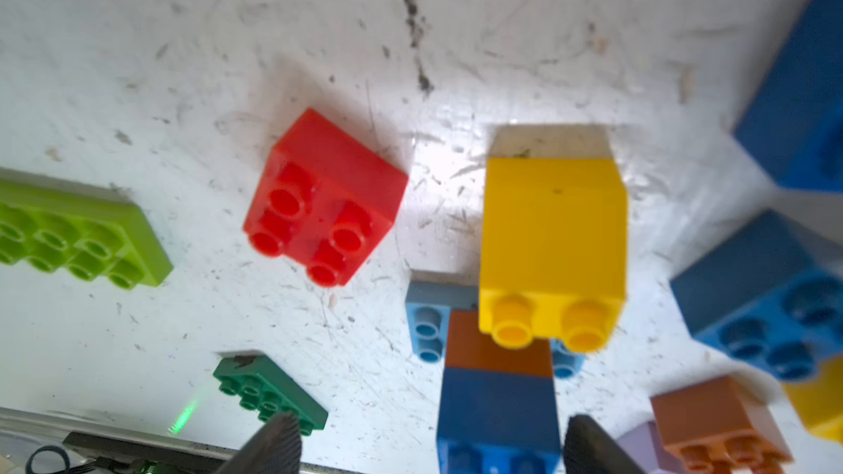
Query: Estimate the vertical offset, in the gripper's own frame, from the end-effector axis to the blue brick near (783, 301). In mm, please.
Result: Up 39 millimetres.
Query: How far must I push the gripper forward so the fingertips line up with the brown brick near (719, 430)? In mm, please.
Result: Approx. 20 millimetres.
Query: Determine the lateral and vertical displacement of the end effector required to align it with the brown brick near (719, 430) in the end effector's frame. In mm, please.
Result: Right 102 millimetres; down 26 millimetres.
